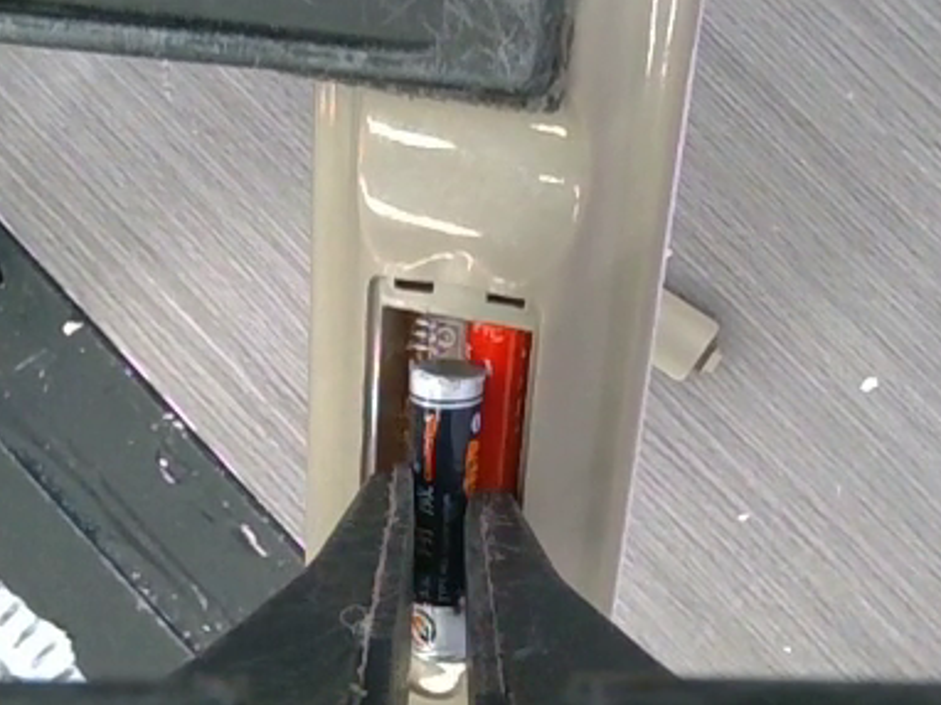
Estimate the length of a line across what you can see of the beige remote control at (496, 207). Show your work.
True size: about 4.8 cm
Edges: (310, 181), (669, 231)
Size in the image = sqrt((669 - 310)^2 + (231 - 181)^2) = 362 px
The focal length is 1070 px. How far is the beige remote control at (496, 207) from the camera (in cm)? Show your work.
Distance from the camera = focal length * true size / size in the image = 1070 * 4.8 / 362 = 14.2 cm
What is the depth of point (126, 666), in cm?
42.1
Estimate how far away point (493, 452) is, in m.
0.147
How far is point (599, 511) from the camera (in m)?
0.153
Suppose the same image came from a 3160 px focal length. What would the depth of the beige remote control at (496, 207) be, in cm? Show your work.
Distance from the camera = focal length * true size / size in the image = 3160 * 4.8 / 362 = 41.9 cm
